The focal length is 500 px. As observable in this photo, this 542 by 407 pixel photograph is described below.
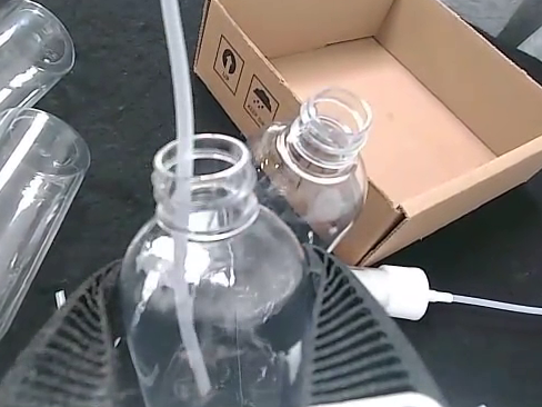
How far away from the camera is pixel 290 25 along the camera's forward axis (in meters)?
0.307

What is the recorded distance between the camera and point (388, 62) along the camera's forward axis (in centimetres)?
34.4

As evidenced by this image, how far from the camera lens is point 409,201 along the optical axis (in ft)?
0.663

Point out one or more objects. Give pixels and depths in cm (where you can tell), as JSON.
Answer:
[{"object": "thin white dip tube", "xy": [182, 148]}, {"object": "held bottle", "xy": [207, 191], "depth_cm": 10.0}]

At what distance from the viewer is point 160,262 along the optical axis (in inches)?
4.13

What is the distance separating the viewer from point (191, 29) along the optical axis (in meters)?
0.309

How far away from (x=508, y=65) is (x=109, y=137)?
0.745ft

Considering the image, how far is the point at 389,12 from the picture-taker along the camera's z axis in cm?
34.6

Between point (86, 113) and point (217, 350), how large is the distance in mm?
178

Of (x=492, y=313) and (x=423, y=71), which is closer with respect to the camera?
(x=492, y=313)

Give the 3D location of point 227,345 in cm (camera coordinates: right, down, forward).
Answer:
(-0.9, 3.0, 10.8)

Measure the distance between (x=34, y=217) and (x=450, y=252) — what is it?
0.649ft

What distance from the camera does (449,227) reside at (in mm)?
276

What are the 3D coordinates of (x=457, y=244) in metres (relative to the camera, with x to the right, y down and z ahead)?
(0.096, 0.021, 0.271)

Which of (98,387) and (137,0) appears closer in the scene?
(98,387)

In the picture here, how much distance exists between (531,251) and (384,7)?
0.586ft

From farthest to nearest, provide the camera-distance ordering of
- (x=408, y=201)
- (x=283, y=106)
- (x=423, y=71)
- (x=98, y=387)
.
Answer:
(x=423, y=71) > (x=283, y=106) > (x=408, y=201) > (x=98, y=387)

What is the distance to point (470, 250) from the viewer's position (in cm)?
27.1
